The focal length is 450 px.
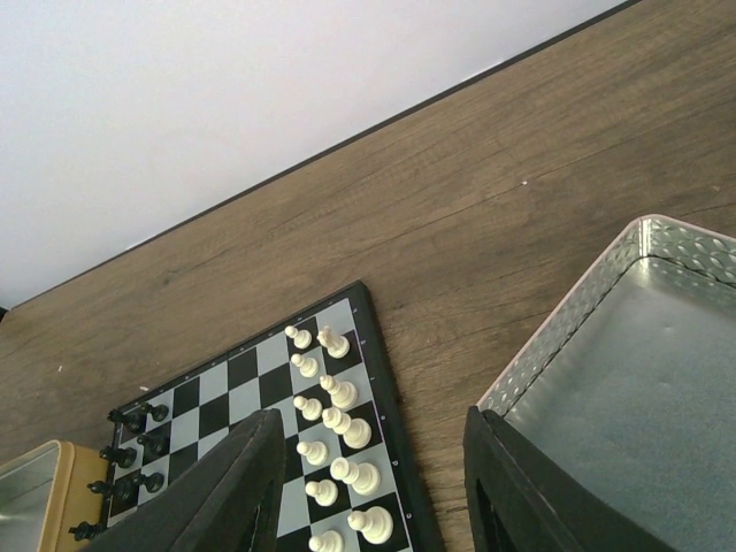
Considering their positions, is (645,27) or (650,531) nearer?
(650,531)

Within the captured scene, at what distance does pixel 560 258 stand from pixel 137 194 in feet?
1.77

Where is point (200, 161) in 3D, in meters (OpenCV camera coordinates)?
(-0.213, -0.147, 0.576)

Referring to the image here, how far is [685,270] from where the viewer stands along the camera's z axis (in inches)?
10.93

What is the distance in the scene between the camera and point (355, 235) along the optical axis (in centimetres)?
44.4

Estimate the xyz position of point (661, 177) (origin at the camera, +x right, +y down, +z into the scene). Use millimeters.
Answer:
(216, -72, 324)

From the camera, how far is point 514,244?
1.158 feet

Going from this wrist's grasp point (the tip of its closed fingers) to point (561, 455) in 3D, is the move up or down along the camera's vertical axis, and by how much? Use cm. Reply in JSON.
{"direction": "down", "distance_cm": 7.0}

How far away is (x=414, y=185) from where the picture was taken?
44.2 cm

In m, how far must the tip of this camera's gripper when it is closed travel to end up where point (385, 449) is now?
0.21

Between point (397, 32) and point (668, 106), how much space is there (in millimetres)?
270

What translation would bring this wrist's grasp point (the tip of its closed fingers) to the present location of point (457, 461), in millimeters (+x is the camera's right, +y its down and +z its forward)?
(57, 85, 192)

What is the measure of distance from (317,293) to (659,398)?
27.8 cm

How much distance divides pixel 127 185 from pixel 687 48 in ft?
2.07

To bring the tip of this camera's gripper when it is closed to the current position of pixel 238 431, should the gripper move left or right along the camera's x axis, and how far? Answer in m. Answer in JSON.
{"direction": "left", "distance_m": 0.024}

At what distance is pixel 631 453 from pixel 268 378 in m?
0.26

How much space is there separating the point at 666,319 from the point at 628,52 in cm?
27.3

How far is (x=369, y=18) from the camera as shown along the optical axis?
0.46 m

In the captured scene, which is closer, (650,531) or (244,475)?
(244,475)

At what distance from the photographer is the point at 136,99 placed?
1.649 ft

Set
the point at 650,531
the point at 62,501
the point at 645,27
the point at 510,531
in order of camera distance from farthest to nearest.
1. the point at 645,27
2. the point at 62,501
3. the point at 650,531
4. the point at 510,531

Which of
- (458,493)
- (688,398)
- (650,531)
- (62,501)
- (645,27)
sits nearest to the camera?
(650,531)

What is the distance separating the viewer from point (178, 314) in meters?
0.51

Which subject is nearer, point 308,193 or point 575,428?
point 575,428

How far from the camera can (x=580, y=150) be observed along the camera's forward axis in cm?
37.2

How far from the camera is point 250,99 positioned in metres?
0.52

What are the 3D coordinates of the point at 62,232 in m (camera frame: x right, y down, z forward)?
(-0.442, -0.063, 0.647)
